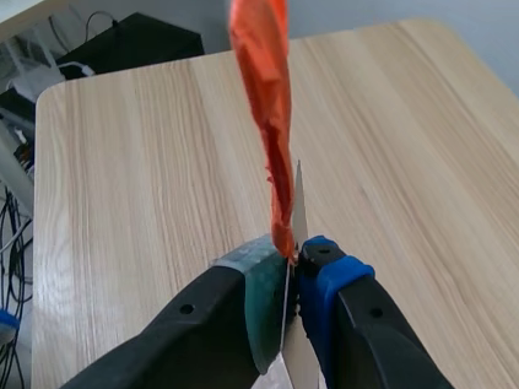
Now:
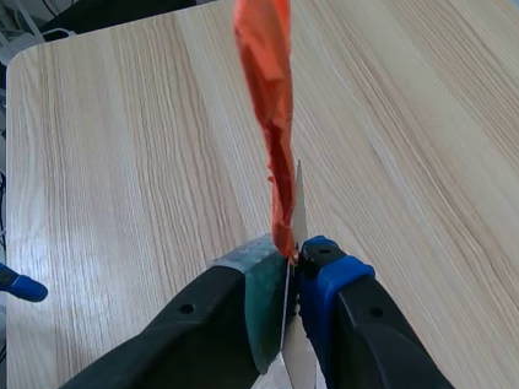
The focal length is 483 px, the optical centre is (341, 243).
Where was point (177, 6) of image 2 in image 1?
[188, 51]
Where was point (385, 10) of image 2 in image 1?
[377, 68]
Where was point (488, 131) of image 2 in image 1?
[462, 178]
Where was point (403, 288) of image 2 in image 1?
hidden
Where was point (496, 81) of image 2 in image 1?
[471, 135]
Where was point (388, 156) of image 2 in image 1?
[375, 195]
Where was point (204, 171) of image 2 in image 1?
[213, 201]
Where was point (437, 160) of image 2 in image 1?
[417, 200]
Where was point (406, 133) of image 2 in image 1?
[391, 176]
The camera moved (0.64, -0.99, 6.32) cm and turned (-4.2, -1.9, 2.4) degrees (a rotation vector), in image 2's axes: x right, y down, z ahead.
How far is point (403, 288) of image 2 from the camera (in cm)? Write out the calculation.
Match in image 1: hidden, so can't triangulate
Depth ≈ 39.2 cm
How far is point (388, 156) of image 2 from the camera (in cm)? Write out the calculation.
Match in image 1: (375, 195)
Lens distortion: small
Corrected for the turn = (375, 195) rotated by (4.2, 1.9, -2.4) degrees = (389, 157)
Shift in x = 389 − 388 = 1 px, too small to triangulate
Depth ≈ 46.9 cm
